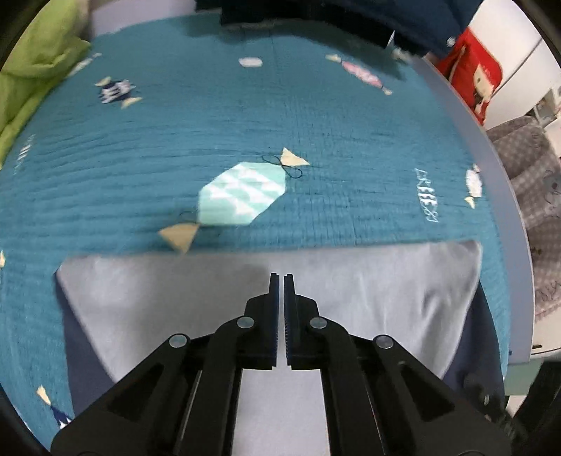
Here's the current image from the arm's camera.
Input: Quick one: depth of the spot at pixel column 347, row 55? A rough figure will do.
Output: ~15 inches
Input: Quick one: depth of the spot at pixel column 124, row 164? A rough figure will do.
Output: ~8 inches
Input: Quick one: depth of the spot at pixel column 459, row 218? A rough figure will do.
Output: ~11 inches
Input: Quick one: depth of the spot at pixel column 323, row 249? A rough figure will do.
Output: ~8 inches
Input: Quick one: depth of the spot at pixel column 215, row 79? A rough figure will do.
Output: ~11 inches
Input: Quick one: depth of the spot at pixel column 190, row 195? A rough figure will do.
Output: ~8 inches
